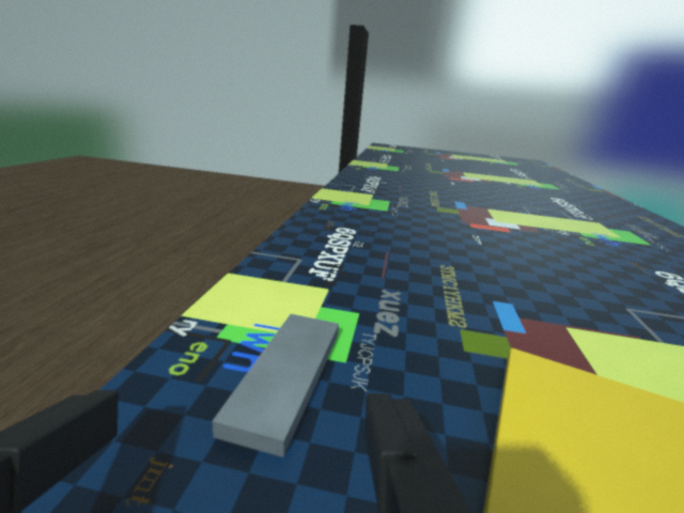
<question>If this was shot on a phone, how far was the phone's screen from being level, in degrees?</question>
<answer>67°</answer>
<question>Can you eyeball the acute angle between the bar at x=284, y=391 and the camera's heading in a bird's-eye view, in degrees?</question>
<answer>12°</answer>
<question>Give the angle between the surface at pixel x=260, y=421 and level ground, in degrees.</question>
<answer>0°</answer>
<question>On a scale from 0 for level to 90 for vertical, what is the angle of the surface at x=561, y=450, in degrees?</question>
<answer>0°</answer>
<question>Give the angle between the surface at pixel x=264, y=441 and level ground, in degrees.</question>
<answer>89°</answer>
